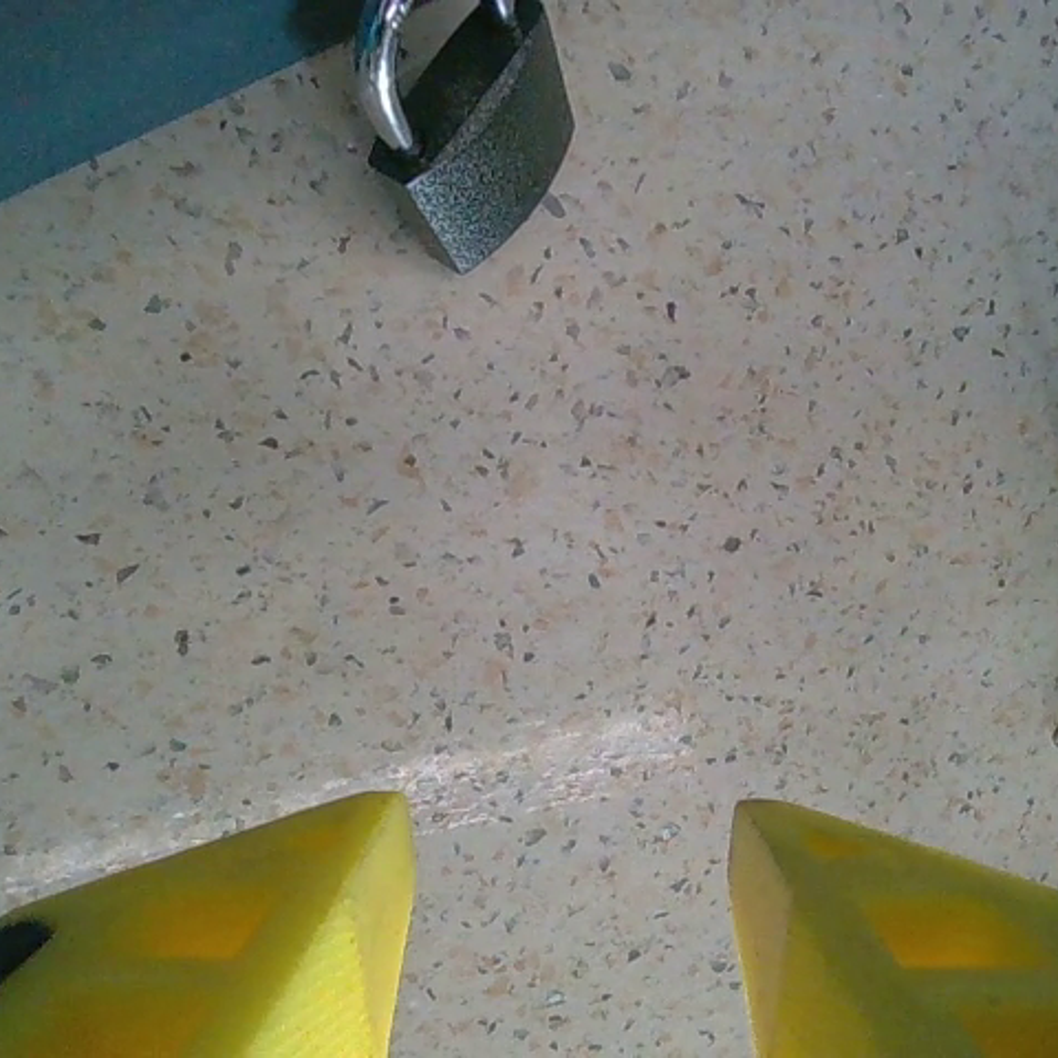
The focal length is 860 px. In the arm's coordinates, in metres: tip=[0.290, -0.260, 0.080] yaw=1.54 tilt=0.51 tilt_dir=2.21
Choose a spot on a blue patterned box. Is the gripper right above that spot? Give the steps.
Blue patterned box: at (27, 89)
Spot straight below the gripper: (420, 659)
Gap right in the picture ≈ -0.048 m
Gap up in the picture ≈ 0.079 m
Picture right, in the arm's axes = (cos(yaw), sin(yaw)) = (cos(1.54), sin(1.54)) = (0.031, 1.000)
Picture up, in the arm's axes = (-sin(yaw), cos(yaw)) = (-1.000, 0.031)
Move = gap right × picture right + gap up × picture up = -0.048 × (0.031, 1.000) + 0.079 × (-1.000, 0.031) = (-0.080, -0.046) m
Goal = tip + move = (0.290, -0.260) + (-0.080, -0.046) = (0.210, -0.306) m
Length of the move = √((-0.080)² + (-0.046)²) = 0.092 m
Lined up (within 0.02 m)? 0.092 ≥ 0.02, so no
